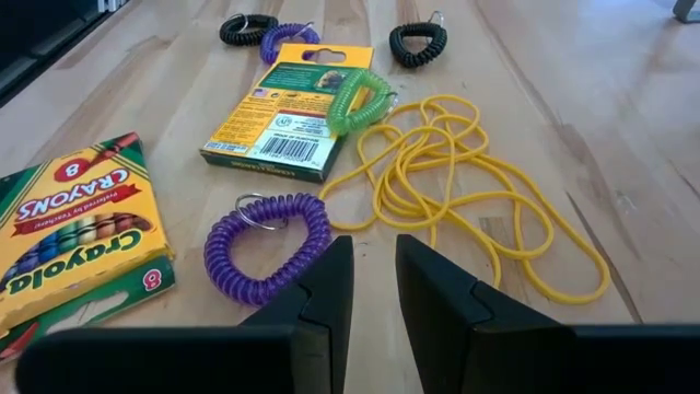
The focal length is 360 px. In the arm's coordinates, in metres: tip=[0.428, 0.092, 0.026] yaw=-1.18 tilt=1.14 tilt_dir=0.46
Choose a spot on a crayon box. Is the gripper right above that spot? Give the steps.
Crayon box: at (85, 255)
Going straight down, the gripper lands at: (388, 310)
Error right in the image ≈ -0.126 m
Error up in the image ≈ 0.023 m
Image right, in the arm's axes = (cos(yaw), sin(yaw)) = (cos(-1.18), sin(-1.18)) = (0.381, -0.925)
Image up, in the arm's axes = (-sin(yaw), cos(yaw)) = (0.925, 0.381)
Move = error right × image right + error up × image up = -0.126 × (0.381, -0.925) + 0.023 × (0.925, 0.381) = (-0.027, 0.125) m
Target = tip + move = (0.428, 0.092) + (-0.027, 0.125) = (0.401, 0.217) m
Distance to move = √((-0.027)² + 0.125²) = 0.128 m
Lined up (within 0.02 m)? 0.128 ≥ 0.02, so no
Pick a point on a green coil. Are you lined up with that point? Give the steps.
Green coil: at (343, 122)
Going straight down, the gripper lands at: (388, 310)
Error right in the image ≈ -0.016 m
Error up in the image ≈ 0.098 m
Image right, in the arm's axes = (cos(yaw), sin(yaw)) = (cos(-1.18), sin(-1.18)) = (0.381, -0.925)
Image up, in the arm's axes = (-sin(yaw), cos(yaw)) = (0.925, 0.381)
Move = error right × image right + error up × image up = -0.016 × (0.381, -0.925) + 0.098 × (0.925, 0.381) = (0.085, 0.052) m
Target = tip + move = (0.428, 0.092) + (0.085, 0.052) = (0.513, 0.144) m
Distance to move = √(0.085² + 0.052²) = 0.100 m
Lined up (within 0.02 m)? 0.100 ≥ 0.02, so no
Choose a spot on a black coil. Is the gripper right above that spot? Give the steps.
Black coil: at (238, 38)
Going straight down, the gripper lands at: (388, 310)
Error right in the image ≈ -0.106 m
Error up in the image ≈ 0.235 m
Image right, in the arm's axes = (cos(yaw), sin(yaw)) = (cos(-1.18), sin(-1.18)) = (0.381, -0.925)
Image up, in the arm's axes = (-sin(yaw), cos(yaw)) = (0.925, 0.381)
Move = error right × image right + error up × image up = -0.106 × (0.381, -0.925) + 0.235 × (0.925, 0.381) = (0.177, 0.188) m
Target = tip + move = (0.428, 0.092) + (0.177, 0.188) = (0.605, 0.280) m
Distance to move = √(0.177² + 0.188²) = 0.258 m
Lined up (within 0.02 m)? 0.258 ≥ 0.02, so no
